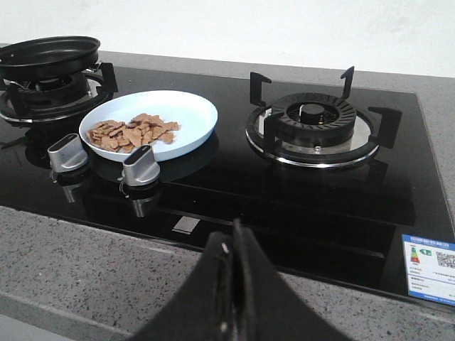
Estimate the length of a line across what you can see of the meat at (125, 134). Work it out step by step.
True size ≈ 11.8 cm
Opposite edges: (91, 142), (179, 124)
Size in the image = √((179 − 91)² + (142 − 124)²) = 90 px
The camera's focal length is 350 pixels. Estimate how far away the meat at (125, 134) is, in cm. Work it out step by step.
Distance from the camera = focal length × true size ÷ size in the image = 350 × 11.8 ÷ 90 = 45.9 cm
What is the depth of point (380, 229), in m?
0.33
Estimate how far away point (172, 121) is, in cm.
51.4
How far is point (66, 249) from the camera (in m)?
0.33
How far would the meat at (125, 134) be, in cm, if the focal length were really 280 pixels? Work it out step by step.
Distance from the camera = focal length × true size ÷ size in the image = 280 × 11.8 ÷ 90 = 36.7 cm
